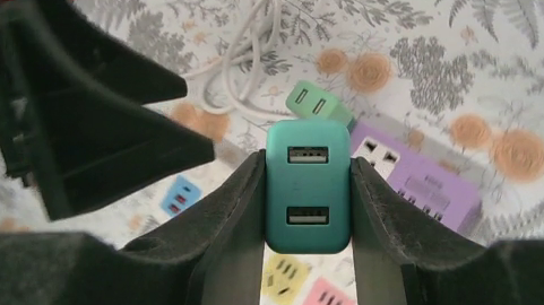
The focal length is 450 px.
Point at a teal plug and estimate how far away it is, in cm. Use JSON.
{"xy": [308, 101], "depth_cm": 33.4}
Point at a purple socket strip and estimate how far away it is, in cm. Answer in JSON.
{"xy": [449, 199], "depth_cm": 31.1}
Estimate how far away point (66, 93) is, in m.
0.196
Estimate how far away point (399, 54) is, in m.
0.407
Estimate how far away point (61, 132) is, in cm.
20.2
